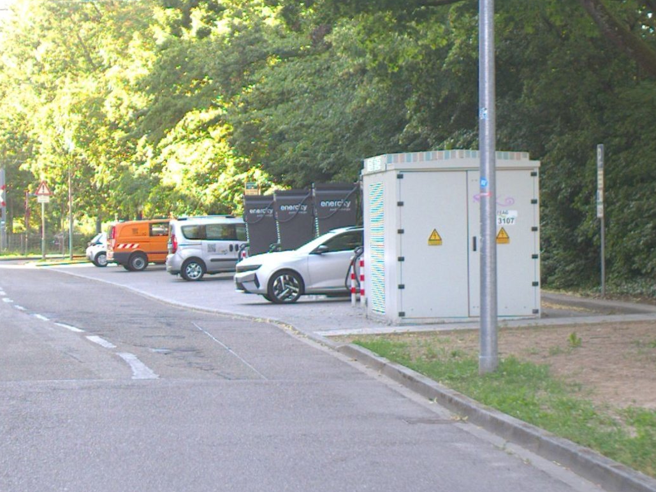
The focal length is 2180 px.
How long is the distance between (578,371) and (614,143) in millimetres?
18674

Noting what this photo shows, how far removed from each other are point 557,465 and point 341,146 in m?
47.5

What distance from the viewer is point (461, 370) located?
21.5 metres

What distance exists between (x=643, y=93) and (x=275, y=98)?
28.5m

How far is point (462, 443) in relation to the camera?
51.1 feet

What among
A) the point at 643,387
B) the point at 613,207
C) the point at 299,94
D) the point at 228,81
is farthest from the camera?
the point at 228,81

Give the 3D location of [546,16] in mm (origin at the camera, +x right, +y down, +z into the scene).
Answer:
(3998, -4175, 40323)

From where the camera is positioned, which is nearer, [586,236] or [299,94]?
[586,236]

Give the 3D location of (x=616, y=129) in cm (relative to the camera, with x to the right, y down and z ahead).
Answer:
(528, -212, 4035)

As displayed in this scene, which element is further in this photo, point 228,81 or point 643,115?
point 228,81

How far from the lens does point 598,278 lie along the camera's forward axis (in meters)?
42.1

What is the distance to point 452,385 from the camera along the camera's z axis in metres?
19.6

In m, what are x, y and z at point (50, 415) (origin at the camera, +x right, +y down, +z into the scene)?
(-2.22, 1.35, 17.43)

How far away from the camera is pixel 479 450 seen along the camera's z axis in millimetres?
15067

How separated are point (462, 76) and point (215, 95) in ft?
97.7

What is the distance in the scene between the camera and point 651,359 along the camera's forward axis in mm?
21532

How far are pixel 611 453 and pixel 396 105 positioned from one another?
140 feet

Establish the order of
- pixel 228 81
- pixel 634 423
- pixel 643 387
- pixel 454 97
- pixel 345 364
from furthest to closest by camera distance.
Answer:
pixel 228 81 > pixel 454 97 > pixel 345 364 > pixel 643 387 > pixel 634 423

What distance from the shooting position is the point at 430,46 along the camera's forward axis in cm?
4069

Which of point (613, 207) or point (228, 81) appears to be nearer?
point (613, 207)

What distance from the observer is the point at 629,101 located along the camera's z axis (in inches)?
1518

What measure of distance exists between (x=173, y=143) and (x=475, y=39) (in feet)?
121

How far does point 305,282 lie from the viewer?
139 ft
